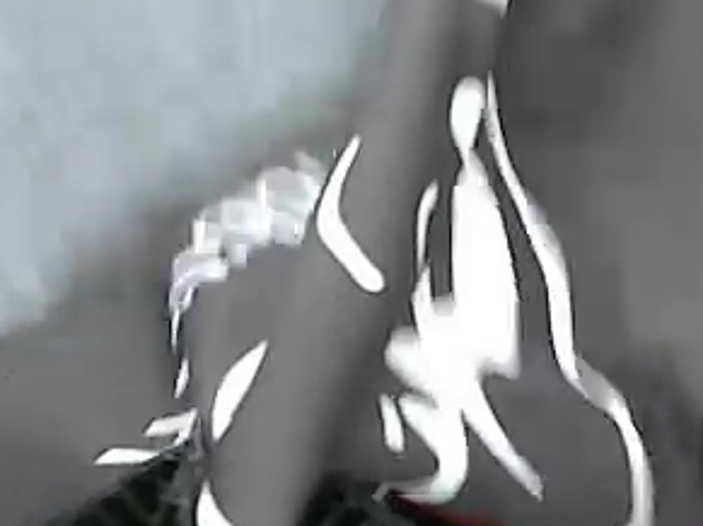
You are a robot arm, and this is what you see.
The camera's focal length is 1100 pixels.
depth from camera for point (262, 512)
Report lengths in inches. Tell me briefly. Relative to the camera, point (262, 512) sits at a depth of 4.6 inches.
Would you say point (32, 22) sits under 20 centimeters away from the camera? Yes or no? No.
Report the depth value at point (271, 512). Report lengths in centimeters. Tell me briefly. Relative to the camera, point (271, 512) sits at a depth of 11.6 centimeters.
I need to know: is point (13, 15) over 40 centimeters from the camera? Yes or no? No.
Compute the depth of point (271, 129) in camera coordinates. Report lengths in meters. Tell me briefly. Relative to the camera, point (271, 129) sits at a depth of 0.264 meters.
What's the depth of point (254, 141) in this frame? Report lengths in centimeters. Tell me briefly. From the lens, point (254, 141) is about 26.3 centimeters away.
